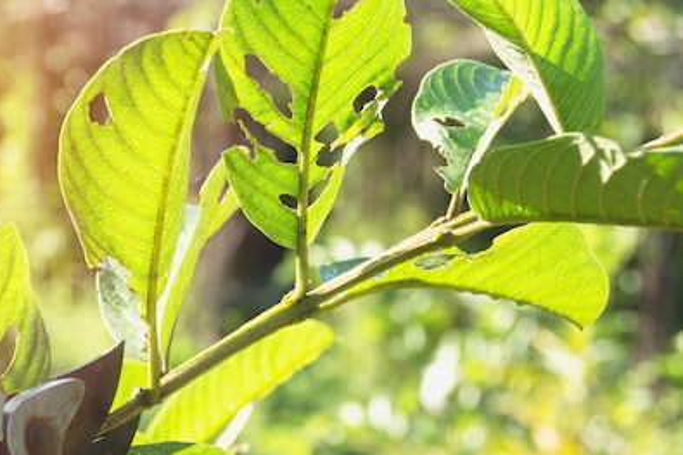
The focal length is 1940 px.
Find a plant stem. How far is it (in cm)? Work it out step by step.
Position in the image: (305, 308)
Edge pixels: (104, 426), (474, 215)
Span in pixels = sqrt((474 - 104)^2 + (426 - 215)^2) = 426 px
Actual span ≈ 16.0 cm
Distance from the camera = focal length * actual span / span in pixels = 1940 * 16.0 / 426 = 72.9 cm
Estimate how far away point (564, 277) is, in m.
0.77
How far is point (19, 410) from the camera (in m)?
0.74
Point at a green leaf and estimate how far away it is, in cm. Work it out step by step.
Position in the image: (135, 160)
Edge pixels: (114, 333), (153, 35)
Span in pixels = sqrt((153 - 114)^2 + (333 - 35)^2) = 301 px
Actual span ≈ 11.1 cm
Distance from the camera = focal length * actual span / span in pixels = 1940 * 11.1 / 301 = 71.5 cm
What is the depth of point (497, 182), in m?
0.69
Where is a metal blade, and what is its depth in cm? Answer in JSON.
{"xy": [87, 428], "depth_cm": 75.7}
